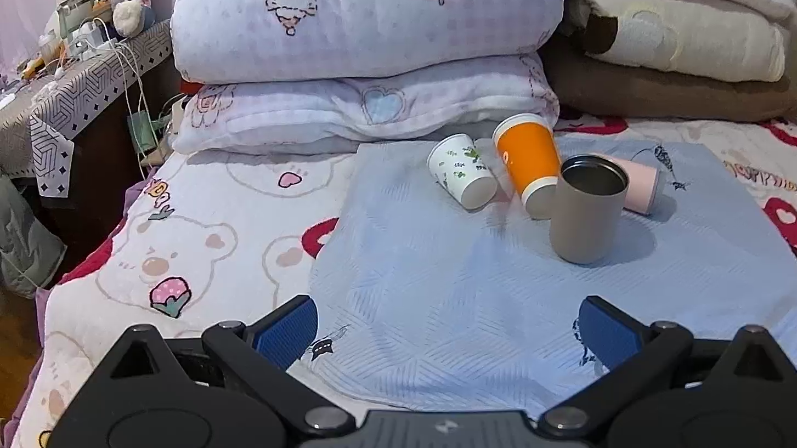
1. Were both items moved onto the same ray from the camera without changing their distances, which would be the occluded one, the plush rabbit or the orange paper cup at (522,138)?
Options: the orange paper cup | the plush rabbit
the plush rabbit
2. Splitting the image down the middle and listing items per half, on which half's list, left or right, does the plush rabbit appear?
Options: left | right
left
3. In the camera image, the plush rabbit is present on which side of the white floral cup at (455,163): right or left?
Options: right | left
left
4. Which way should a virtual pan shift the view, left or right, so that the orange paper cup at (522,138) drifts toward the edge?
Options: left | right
left
